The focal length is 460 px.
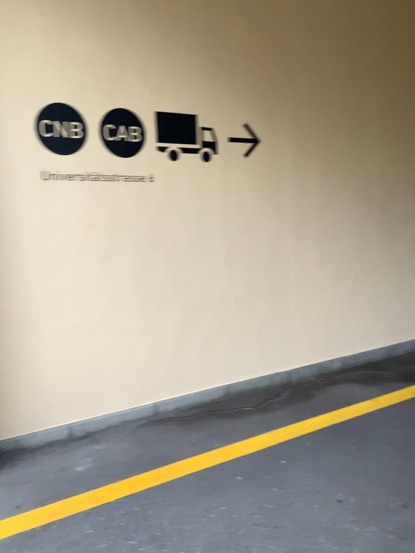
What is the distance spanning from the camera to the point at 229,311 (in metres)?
3.67

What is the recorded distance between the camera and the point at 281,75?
3.68 metres

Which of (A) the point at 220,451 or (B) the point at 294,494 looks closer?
(B) the point at 294,494

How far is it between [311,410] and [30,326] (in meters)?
2.09

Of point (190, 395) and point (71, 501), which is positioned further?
point (190, 395)

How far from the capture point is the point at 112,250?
3197 mm

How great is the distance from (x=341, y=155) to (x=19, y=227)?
274cm

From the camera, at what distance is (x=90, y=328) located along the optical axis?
3178 mm

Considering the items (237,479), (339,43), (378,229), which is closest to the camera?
(237,479)

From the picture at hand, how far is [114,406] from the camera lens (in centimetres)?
331

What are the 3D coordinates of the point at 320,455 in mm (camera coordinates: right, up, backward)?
(686, -1123, -2781)

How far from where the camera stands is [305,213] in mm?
3926

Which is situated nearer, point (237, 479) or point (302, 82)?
point (237, 479)

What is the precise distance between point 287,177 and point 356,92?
105 cm

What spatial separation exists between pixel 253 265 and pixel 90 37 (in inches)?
79.0

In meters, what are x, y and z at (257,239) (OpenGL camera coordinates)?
(0.41, 0.25, -3.73)

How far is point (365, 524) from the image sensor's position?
2.15 meters

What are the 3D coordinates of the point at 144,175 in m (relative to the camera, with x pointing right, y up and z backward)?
(-0.44, 0.68, -3.25)

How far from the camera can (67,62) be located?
9.63 ft

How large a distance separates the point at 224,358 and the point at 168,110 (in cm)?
195

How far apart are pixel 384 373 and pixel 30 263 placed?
3121 millimetres

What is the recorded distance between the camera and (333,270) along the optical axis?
163 inches

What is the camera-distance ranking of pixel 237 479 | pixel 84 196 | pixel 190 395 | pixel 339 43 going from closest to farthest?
1. pixel 237 479
2. pixel 84 196
3. pixel 190 395
4. pixel 339 43
